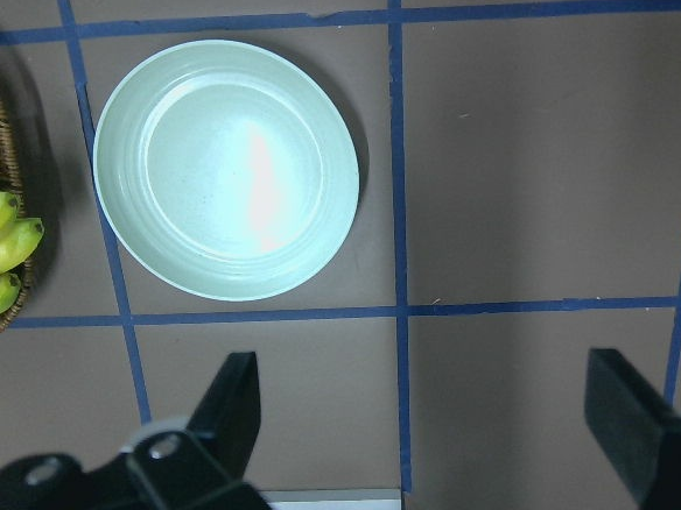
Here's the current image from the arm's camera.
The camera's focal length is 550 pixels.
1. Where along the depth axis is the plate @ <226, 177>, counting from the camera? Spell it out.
Forty-three centimetres
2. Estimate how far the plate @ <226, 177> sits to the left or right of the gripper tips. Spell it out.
Left: fourteen centimetres
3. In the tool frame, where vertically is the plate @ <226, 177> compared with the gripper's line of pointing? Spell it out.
Up: two centimetres
